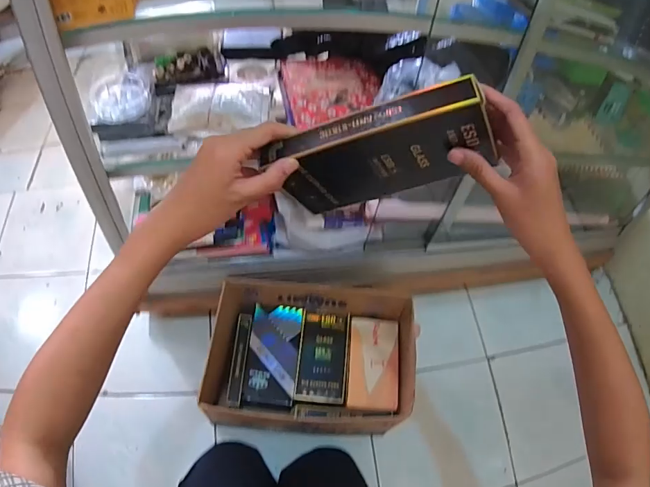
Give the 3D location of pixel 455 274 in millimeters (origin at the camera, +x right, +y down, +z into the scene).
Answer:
(305, 72, 962)

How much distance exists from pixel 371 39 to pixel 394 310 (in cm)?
51.4

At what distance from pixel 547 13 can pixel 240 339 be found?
0.745m

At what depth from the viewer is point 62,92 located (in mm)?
395

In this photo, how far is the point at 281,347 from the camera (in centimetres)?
78.0

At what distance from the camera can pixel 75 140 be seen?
1.489 ft

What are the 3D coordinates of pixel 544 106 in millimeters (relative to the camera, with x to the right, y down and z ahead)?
(437, -267, 727)

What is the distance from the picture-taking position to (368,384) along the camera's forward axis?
0.752 m

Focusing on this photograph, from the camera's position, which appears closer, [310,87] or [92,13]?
[92,13]

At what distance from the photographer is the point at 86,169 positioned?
1.614 ft

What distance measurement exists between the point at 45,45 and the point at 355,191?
353mm

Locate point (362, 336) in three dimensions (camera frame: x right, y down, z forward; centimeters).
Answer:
(7.4, 17.8, 81.0)

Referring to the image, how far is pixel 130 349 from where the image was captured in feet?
2.751

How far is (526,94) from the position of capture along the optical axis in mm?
669

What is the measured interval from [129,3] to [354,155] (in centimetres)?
30.8

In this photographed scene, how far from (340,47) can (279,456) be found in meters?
0.758

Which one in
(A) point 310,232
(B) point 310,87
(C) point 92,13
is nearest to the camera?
(C) point 92,13

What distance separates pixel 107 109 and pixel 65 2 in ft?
0.724

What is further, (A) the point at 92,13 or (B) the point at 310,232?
(B) the point at 310,232

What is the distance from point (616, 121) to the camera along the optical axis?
74.9 cm

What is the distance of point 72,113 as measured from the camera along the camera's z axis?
42.3 centimetres

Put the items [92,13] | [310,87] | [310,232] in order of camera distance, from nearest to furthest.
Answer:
[92,13], [310,87], [310,232]
